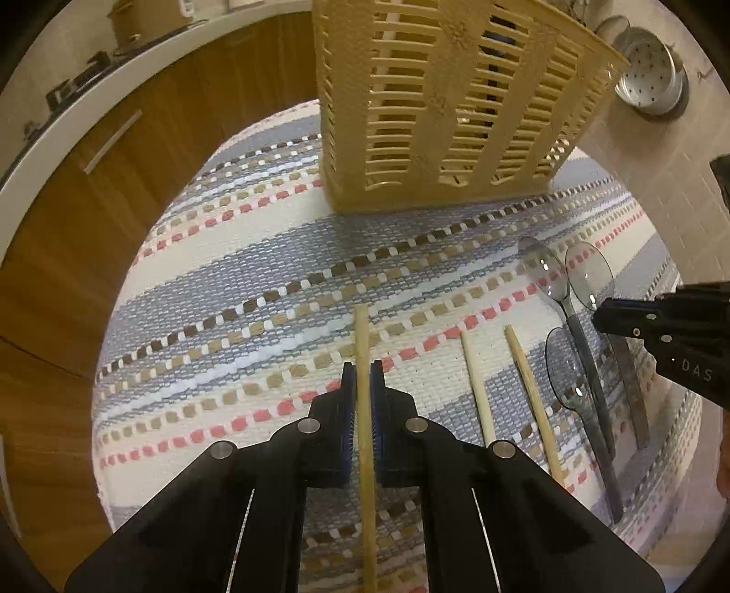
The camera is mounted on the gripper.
What's the distance between the chopstick at (362, 338) and the slatted basket at (437, 105)?
[1] 118 millimetres
[2] 38 millimetres
[3] 67 millimetres
[4] 21 millimetres
[1] 118 millimetres
In terms of distance to the camera, which is greater: the point at (477, 227) or the chopstick at (362, 338)?
[1] the point at (477, 227)
[2] the chopstick at (362, 338)
[1] the point at (477, 227)
What distance is the slatted basket at (437, 105) from the camera at?
[1] 439 millimetres
[2] 212 millimetres
[3] 49 millimetres
[4] 102 millimetres
[4] 102 millimetres
